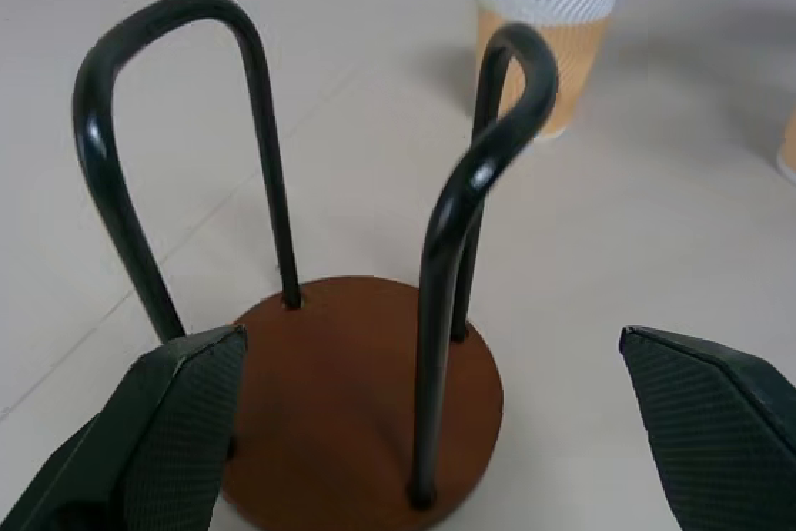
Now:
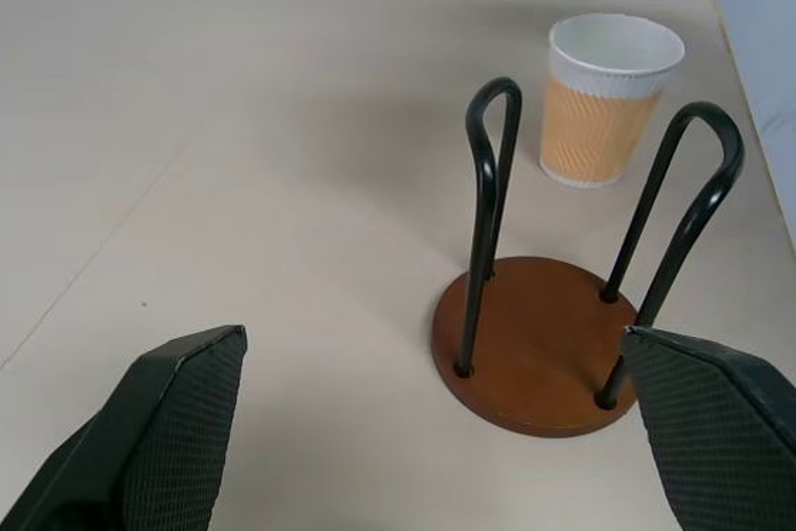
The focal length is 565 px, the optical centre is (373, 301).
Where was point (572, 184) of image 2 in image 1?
out of view
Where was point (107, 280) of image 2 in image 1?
[230, 233]
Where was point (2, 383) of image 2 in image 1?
[94, 339]
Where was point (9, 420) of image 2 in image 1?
[97, 388]
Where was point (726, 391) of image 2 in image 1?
on the gripper
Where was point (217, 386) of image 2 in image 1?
on the gripper
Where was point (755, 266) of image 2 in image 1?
out of view
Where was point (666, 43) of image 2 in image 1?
out of view
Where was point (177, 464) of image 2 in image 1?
on the gripper
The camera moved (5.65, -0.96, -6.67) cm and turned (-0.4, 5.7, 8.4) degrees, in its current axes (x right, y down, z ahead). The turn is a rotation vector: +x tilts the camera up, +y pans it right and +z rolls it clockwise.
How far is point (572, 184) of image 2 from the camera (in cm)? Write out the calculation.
Same point in image 1: out of view, so can't triangulate
Estimated depth ≈ 36.0 cm
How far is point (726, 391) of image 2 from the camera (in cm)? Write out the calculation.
Same point in image 1: it moves with the camera, so can't triangulate
Estimated depth ≈ 7.3 cm
